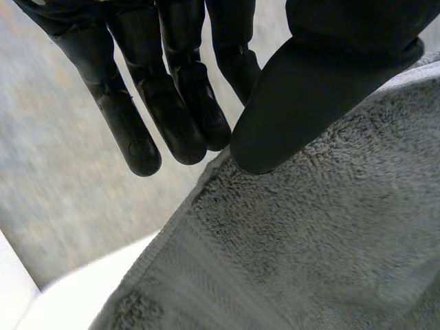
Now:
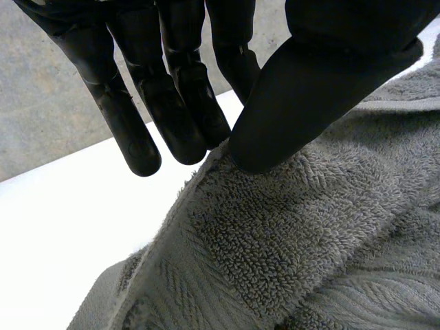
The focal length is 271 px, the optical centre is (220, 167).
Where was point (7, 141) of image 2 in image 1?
[80, 238]
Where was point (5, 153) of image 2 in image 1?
[78, 248]
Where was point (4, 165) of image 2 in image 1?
[75, 257]
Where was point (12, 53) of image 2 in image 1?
[92, 170]
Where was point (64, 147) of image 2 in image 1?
[123, 240]
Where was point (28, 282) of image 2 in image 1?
out of view
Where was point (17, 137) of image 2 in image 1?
[88, 234]
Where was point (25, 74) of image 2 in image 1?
[99, 185]
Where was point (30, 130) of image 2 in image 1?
[98, 228]
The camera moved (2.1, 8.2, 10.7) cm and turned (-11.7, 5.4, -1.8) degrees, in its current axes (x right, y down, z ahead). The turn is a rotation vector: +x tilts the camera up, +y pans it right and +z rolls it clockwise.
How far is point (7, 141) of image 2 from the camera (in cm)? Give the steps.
Match in image 1: (80, 238)
Lens distortion: small
Without the rotation = (80, 238) rotated by (11.7, -5.4, 1.8) degrees = (50, 178)
Shift in x = 50 - 7 = 43 px
Pixels from centre = 50 - 220 = -170 px
Depth = (focal length * move right - pixels from centre * move ahead) / shift = (271 * 2.1 - (-170) * 10.7) / 43 = (569.1 - (-1819)) / 43 = 2388.1 / 43 = 55.5 cm
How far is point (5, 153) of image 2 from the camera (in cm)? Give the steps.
Match in image 1: (78, 248)
Lens distortion: small
Without the rotation = (78, 248) rotated by (11.7, -5.4, 1.8) degrees = (48, 188)
Shift in x = 48 - 5 = 43 px
Pixels from centre = 48 - 220 = -172 px
Depth = (focal length * move right - pixels from centre * move ahead) / shift = (271 * 2.1 - (-172) * 10.7) / 43 = (569.1 - (-1840.4)) / 43 = 2409.5 / 43 = 56.0 cm
